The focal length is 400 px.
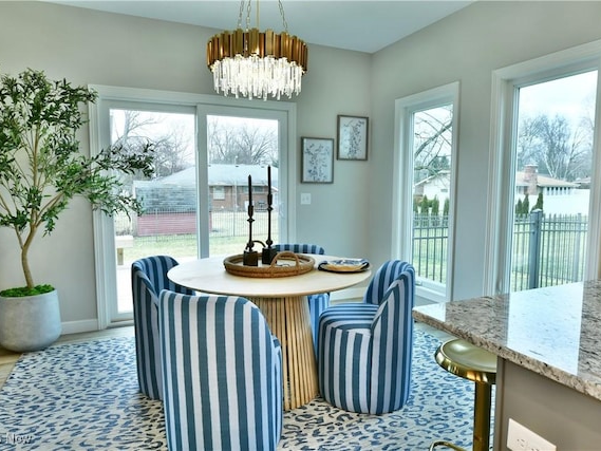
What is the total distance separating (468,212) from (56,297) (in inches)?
131

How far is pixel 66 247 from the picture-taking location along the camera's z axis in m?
3.44

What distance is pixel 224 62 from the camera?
7.72 ft

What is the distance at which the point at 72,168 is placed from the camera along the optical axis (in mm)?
2981

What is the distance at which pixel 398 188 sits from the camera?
13.4 feet

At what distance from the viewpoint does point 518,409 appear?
844 mm

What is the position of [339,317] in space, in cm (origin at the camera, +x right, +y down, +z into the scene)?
(23, 53, 232)

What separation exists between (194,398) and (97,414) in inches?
40.7

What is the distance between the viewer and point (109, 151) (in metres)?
3.41

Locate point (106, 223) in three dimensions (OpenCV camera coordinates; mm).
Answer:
(-1682, -18, 3528)

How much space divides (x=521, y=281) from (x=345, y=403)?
5.50ft

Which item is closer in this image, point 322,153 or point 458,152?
point 458,152

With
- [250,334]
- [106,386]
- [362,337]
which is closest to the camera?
[250,334]

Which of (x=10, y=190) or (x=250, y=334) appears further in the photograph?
(x=10, y=190)

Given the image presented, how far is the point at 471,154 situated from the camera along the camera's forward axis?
10.4 ft

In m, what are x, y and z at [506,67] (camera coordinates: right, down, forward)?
(1.48, -1.14, 2.84)

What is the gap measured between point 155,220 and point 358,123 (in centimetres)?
234

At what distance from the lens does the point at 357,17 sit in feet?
11.3

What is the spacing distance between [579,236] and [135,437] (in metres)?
2.80

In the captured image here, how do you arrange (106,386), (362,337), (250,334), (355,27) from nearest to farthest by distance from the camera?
(250,334) → (362,337) → (106,386) → (355,27)

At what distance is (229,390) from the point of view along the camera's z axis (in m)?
1.58

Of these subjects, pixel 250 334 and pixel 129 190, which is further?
pixel 129 190

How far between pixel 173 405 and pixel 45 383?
4.96ft
